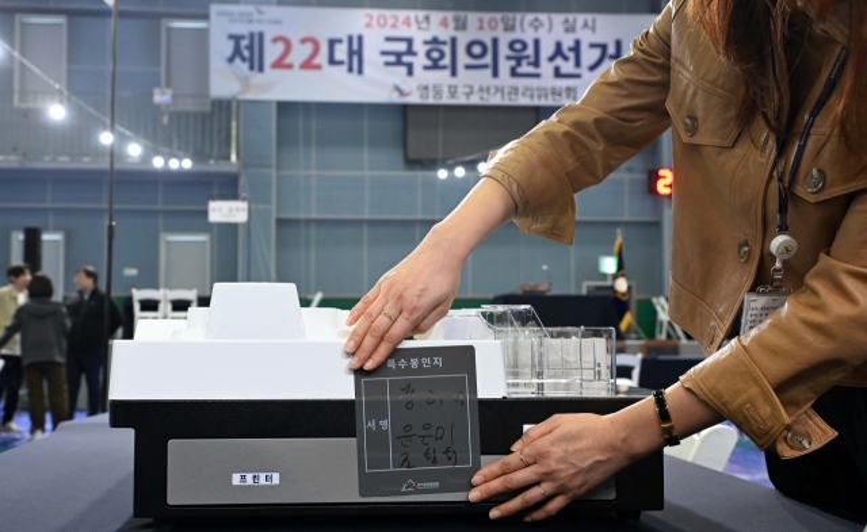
longer object the white ballot counting machine at pixel 340,421 vs the transparent plastic container ... the white ballot counting machine
the black base of machine at pixel 342,424 actual length ... 46.4 centimetres
the lanyard at pixel 785,187 → the white ballot counting machine at pixel 340,421 length ... 43.7 centimetres
